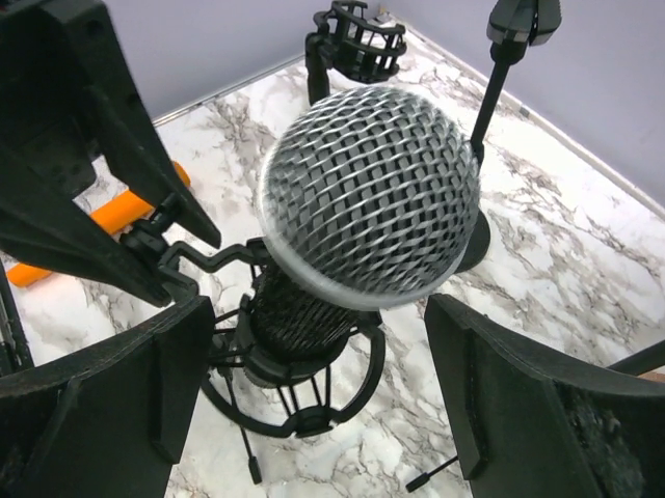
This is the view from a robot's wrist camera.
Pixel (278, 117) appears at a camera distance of 24.1 inches.
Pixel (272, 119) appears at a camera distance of 24.0 inches.
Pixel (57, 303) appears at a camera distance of 18.6 inches.
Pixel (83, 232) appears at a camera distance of 6.8 inches.
